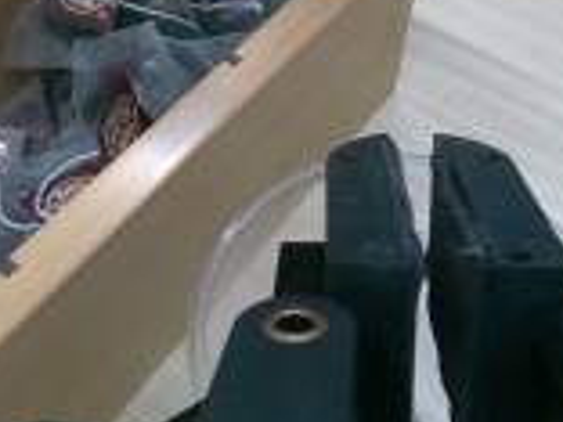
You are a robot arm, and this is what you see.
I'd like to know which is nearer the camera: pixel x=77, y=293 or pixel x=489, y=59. pixel x=77, y=293
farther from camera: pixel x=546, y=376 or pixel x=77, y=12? pixel x=77, y=12
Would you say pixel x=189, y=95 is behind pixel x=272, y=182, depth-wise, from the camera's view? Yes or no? No
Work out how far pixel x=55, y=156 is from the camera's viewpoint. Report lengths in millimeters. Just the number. 203
